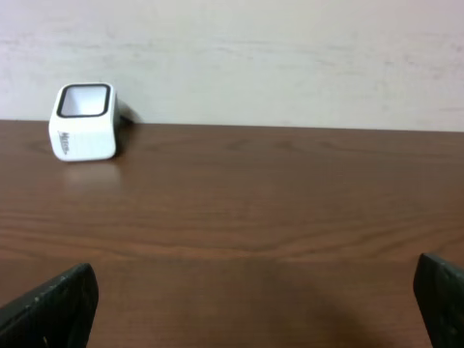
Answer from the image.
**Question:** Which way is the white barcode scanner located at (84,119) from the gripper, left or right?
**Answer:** Left

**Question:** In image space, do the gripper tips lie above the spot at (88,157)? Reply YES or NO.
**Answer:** NO

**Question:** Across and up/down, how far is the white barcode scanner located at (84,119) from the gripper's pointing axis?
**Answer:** 24.2 cm to the left and 4.6 cm down

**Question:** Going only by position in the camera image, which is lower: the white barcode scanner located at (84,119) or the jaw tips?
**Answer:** The jaw tips

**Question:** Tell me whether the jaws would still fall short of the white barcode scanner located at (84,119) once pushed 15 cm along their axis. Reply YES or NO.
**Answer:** YES

